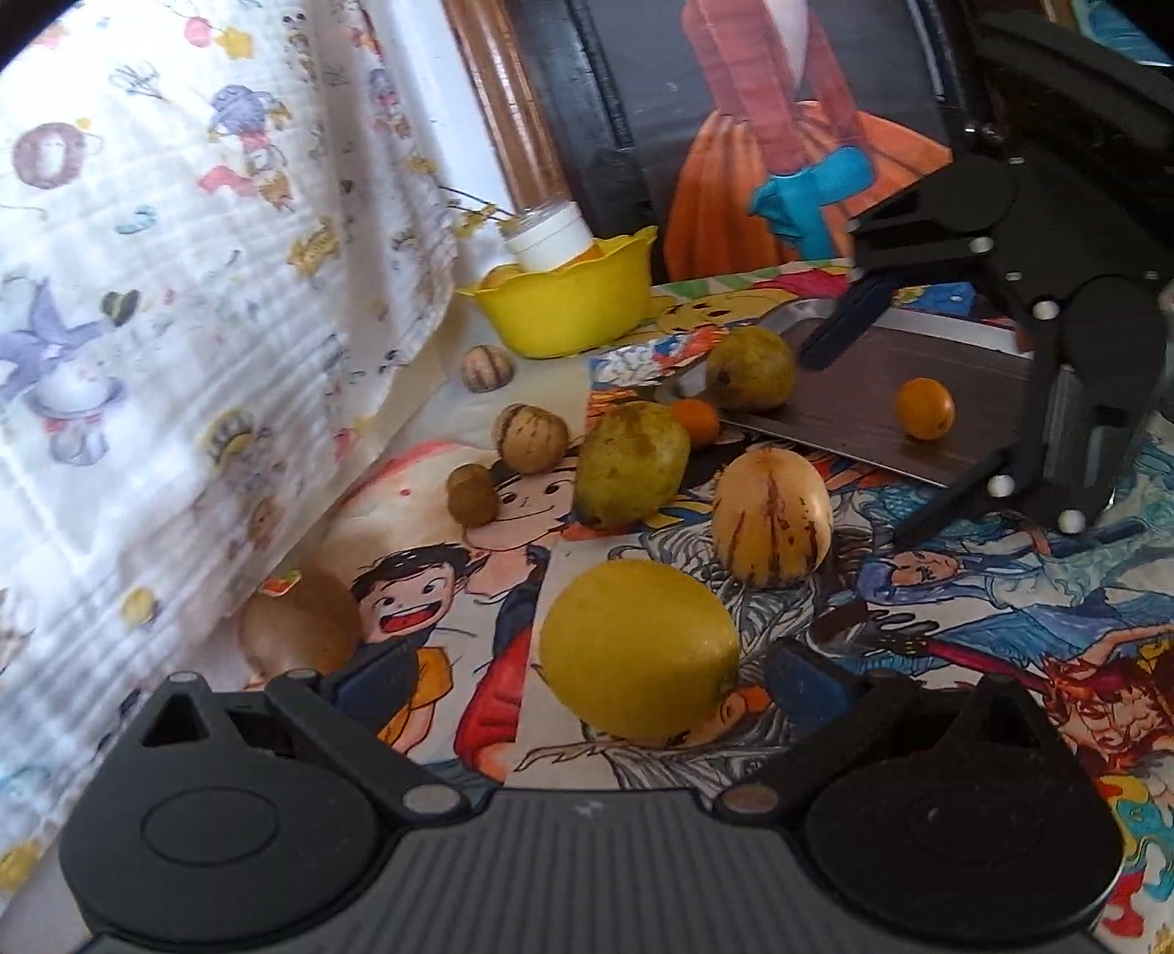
### camera to the lemon @ <637, 650> distance pls
Use cm. Answer in a sentence.
The image puts the lemon @ <637, 650> at a depth of 14.1 cm.

### camera to the yellow bowl @ <572, 310> distance pls
Use cm. Answer in a sentence.
The image puts the yellow bowl @ <572, 310> at a depth of 49.3 cm.

### camera to the yellowish fruit @ <772, 505> distance pls
Use cm. Answer in a sentence.
The image puts the yellowish fruit @ <772, 505> at a depth of 18.3 cm.

### camera to the metal tray @ <837, 409> distance pls
Use cm. Answer in a sentence.
The image puts the metal tray @ <837, 409> at a depth of 30.2 cm.

### What's the actual width across the lemon @ <637, 650>? Use cm. Answer in a sentence.
The span of the lemon @ <637, 650> from edge to edge is 5.6 cm.

